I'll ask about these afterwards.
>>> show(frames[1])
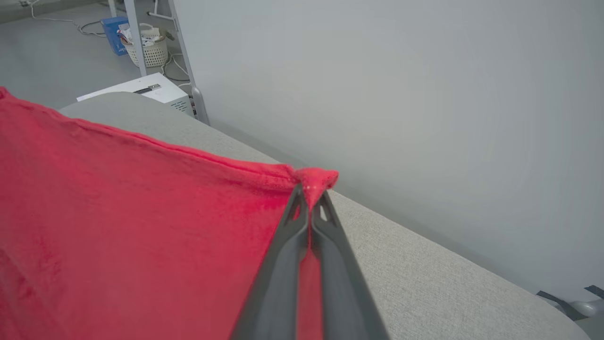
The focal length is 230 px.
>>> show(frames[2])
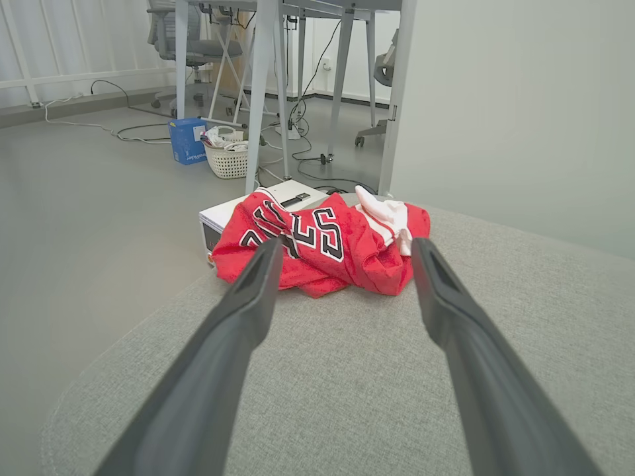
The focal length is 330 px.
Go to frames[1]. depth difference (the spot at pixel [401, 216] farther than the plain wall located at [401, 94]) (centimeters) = 16
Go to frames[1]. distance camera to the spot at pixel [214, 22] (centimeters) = 57
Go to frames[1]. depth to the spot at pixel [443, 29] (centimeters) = 32
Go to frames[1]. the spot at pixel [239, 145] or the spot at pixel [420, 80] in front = spot at pixel [420, 80]
